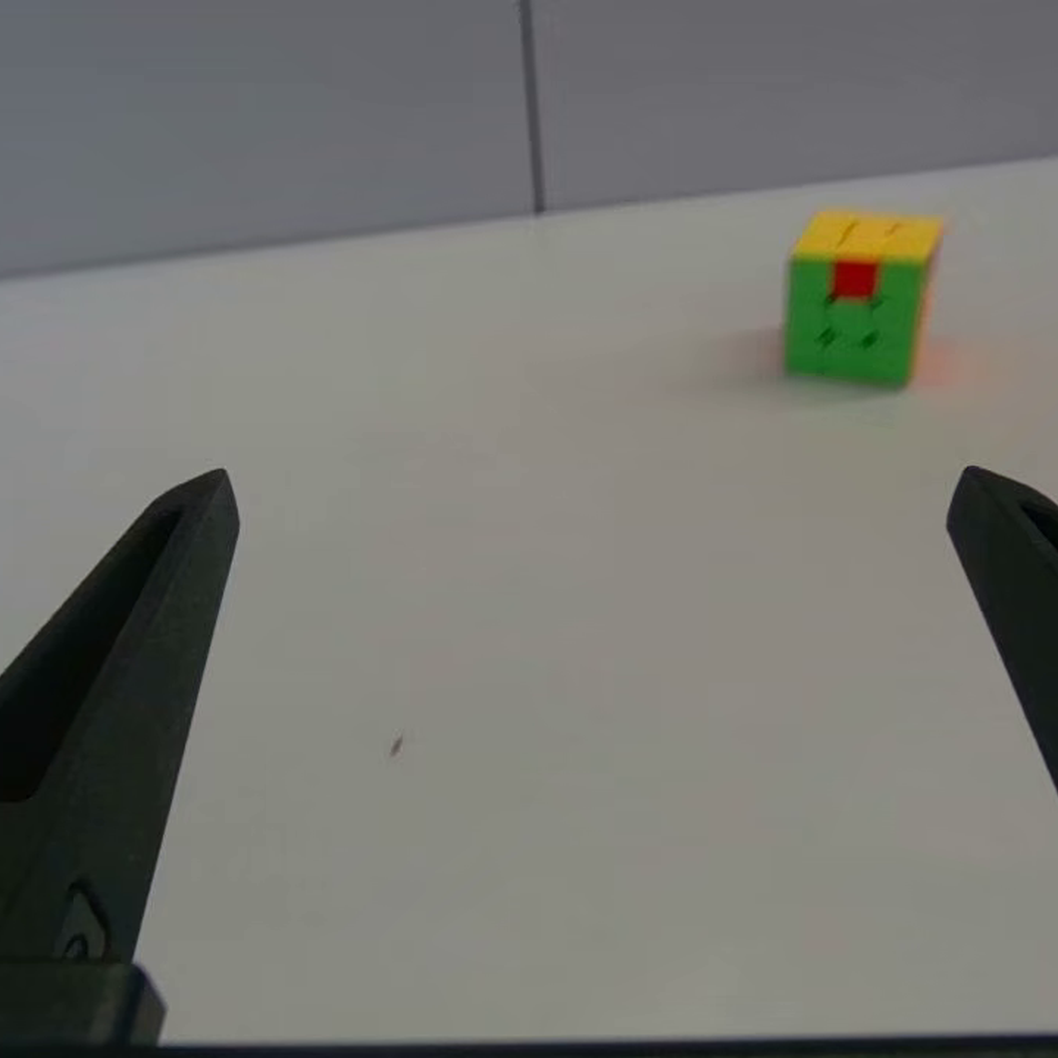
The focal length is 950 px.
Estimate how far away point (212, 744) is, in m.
0.285
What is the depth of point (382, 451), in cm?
41.0
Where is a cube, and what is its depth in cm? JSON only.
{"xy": [863, 259], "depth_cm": 38.6}
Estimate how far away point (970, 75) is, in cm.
60.4
